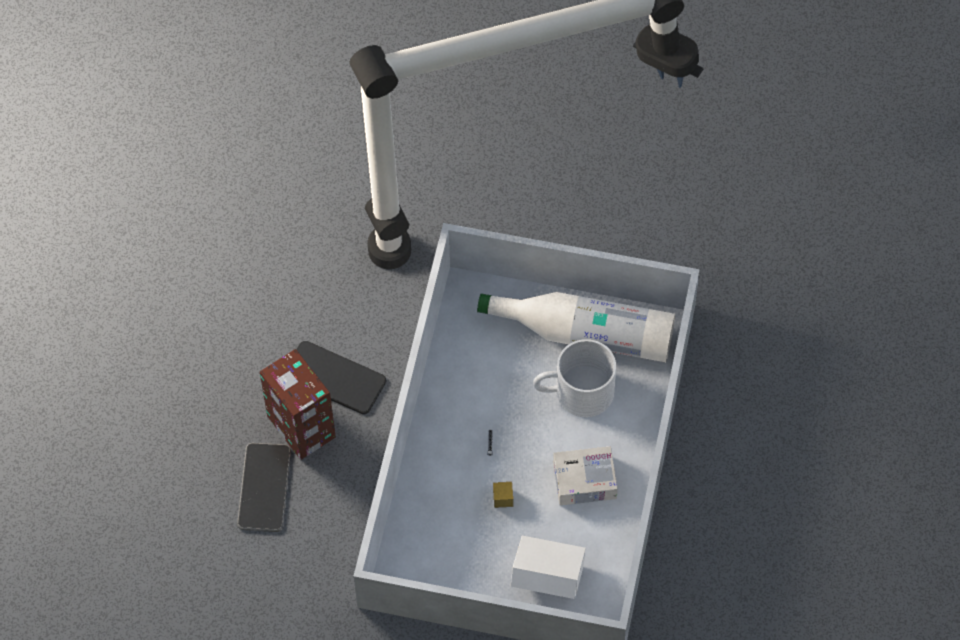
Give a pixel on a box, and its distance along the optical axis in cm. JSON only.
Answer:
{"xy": [585, 475], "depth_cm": 428.7}

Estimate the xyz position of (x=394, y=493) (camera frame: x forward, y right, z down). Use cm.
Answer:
(431.7, -12.9, 26.2)

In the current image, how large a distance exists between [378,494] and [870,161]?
3.307ft

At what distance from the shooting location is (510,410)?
4380mm

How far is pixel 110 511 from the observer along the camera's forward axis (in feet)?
14.14

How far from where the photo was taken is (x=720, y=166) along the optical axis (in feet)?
15.03

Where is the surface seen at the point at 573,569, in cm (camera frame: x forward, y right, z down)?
(419.3, 13.7, 36.6)

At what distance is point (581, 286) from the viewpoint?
4.46 metres

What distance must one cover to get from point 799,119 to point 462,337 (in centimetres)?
67.2

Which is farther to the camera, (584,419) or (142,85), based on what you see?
(142,85)

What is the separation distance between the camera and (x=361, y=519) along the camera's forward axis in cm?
430.0

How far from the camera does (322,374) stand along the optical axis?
440.6 cm

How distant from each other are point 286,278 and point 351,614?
57.8cm

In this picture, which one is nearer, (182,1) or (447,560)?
(447,560)

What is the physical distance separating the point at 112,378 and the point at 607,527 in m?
0.80

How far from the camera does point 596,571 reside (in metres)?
4.25

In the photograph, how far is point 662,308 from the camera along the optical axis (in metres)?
4.46
